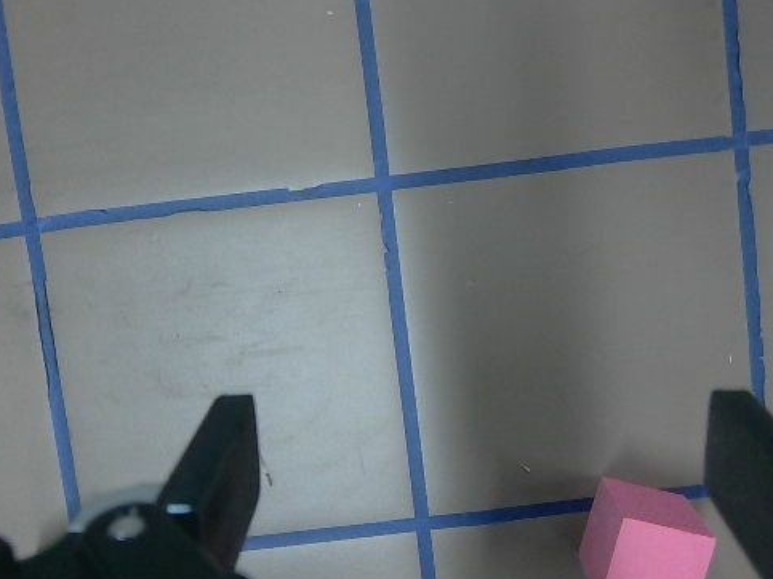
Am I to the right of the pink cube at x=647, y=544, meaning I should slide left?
no
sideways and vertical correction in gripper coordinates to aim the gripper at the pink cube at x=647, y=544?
11.6cm right, 21.1cm down
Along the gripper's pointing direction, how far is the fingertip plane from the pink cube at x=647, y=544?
25.8cm
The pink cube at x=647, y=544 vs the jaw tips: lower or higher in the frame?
lower
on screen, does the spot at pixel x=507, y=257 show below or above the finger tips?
above
